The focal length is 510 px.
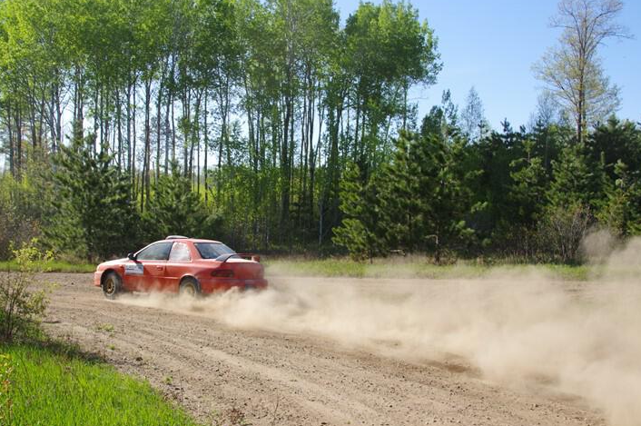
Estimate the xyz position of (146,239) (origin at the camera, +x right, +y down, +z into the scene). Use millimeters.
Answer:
(-9852, 1491, 28680)

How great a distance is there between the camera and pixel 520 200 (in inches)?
1667

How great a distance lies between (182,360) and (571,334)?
621 centimetres

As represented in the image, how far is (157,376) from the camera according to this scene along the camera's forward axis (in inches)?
274

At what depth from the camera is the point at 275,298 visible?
12.6 metres

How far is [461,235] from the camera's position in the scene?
27126mm

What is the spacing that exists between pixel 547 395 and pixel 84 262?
2479 cm

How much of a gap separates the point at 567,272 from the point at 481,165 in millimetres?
29022

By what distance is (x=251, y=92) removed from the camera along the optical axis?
4258cm

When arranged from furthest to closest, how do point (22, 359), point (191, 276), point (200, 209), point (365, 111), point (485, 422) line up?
1. point (365, 111)
2. point (200, 209)
3. point (191, 276)
4. point (22, 359)
5. point (485, 422)

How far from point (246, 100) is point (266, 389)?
123ft

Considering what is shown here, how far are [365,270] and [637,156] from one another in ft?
110

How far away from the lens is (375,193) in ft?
107

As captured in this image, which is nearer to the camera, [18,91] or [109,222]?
[109,222]

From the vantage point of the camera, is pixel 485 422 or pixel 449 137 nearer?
pixel 485 422

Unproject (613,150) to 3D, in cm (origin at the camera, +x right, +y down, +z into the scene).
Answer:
(2401, -512, 4367)

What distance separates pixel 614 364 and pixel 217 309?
835 cm

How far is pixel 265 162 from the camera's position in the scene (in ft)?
140

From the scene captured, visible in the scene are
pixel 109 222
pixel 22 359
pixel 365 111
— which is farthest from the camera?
pixel 365 111

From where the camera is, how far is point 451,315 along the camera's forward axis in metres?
10.5

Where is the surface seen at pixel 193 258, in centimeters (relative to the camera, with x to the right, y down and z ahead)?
(-331, 118, 1325)

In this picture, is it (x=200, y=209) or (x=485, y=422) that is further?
(x=200, y=209)

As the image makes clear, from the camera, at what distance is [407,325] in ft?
33.7
